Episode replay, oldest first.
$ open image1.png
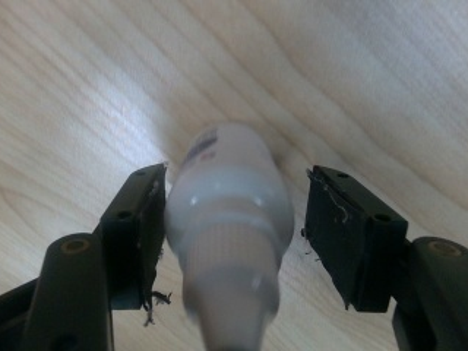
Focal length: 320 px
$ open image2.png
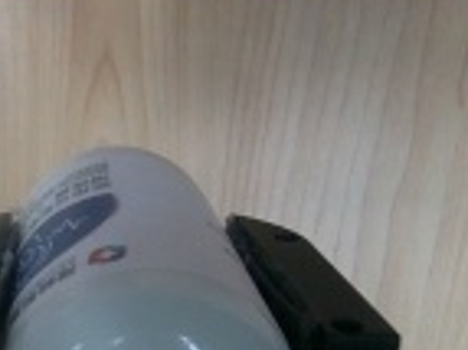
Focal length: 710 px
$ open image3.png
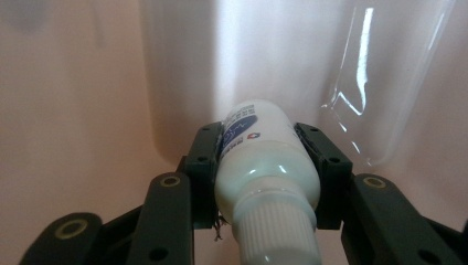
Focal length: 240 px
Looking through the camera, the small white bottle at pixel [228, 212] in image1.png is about three inches away.
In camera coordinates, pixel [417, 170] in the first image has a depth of five inches.
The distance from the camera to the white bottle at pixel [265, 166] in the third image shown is three inches.
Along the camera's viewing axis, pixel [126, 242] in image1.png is three inches out.
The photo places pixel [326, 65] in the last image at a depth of five inches.
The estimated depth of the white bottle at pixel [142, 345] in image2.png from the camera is three inches.
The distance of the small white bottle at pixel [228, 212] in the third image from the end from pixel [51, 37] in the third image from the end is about three inches.
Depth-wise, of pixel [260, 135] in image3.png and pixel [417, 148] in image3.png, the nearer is pixel [260, 135] in image3.png.
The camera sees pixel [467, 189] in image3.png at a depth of six inches.
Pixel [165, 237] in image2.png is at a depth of three inches.
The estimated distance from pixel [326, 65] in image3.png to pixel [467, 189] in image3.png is five inches.
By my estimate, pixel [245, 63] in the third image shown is five inches from the camera.
